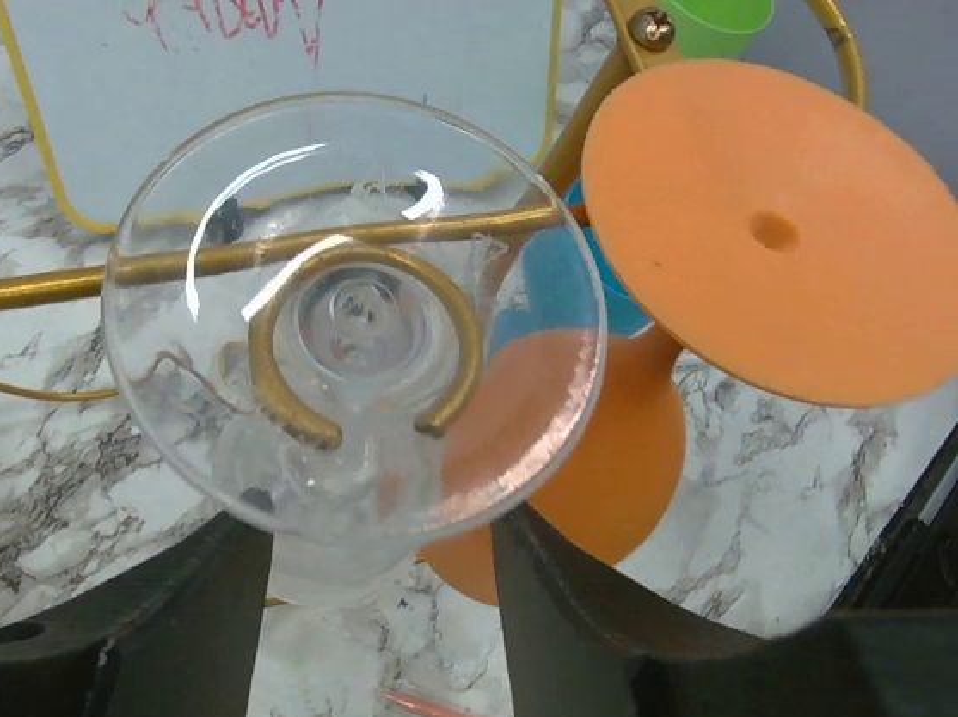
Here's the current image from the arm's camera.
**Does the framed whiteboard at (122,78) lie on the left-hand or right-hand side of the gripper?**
Left

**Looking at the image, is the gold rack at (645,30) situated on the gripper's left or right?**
Right

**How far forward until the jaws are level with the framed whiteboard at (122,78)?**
32.5 cm

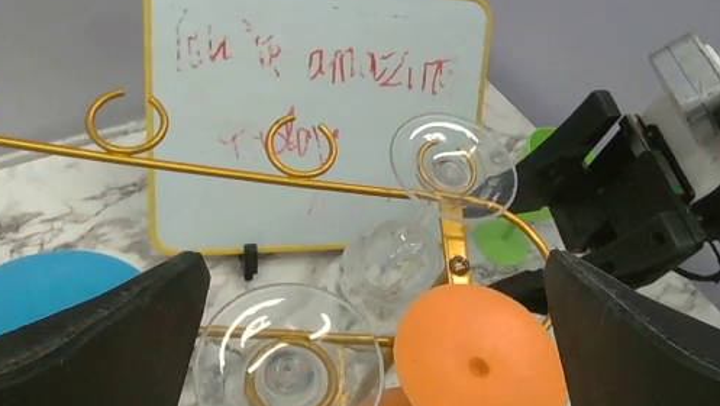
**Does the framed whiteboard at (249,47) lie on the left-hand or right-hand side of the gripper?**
Left

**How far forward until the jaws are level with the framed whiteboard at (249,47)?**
37.4 cm

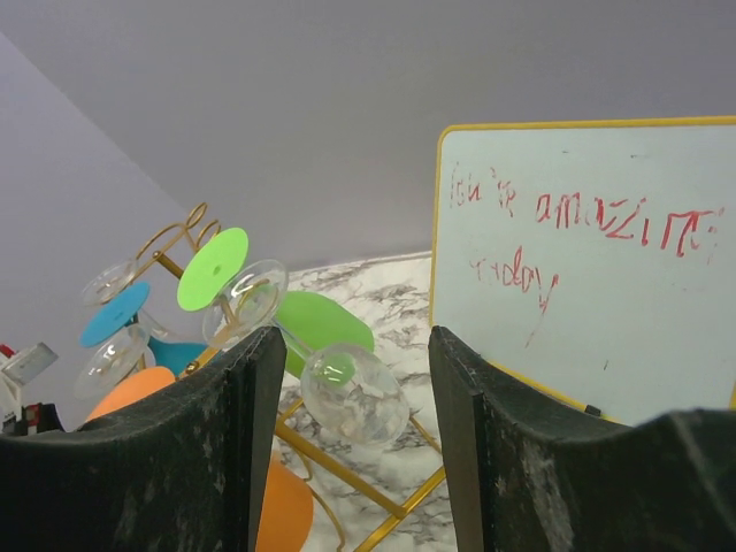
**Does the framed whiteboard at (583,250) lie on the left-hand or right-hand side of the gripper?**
Right

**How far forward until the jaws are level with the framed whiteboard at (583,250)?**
21.6 cm

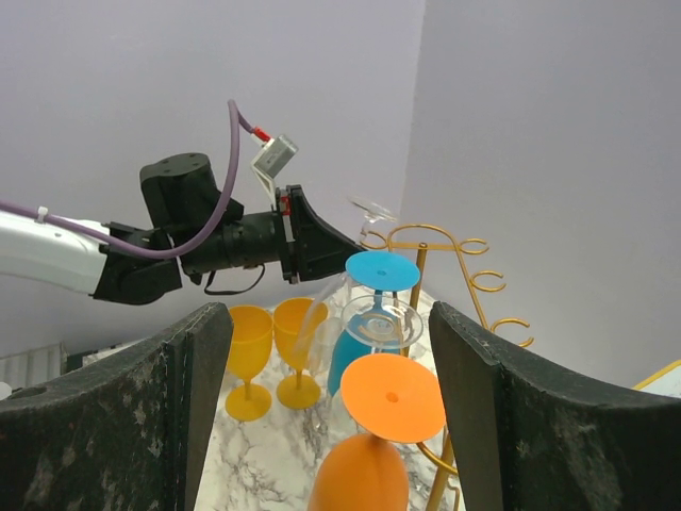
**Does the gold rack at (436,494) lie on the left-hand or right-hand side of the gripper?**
Right

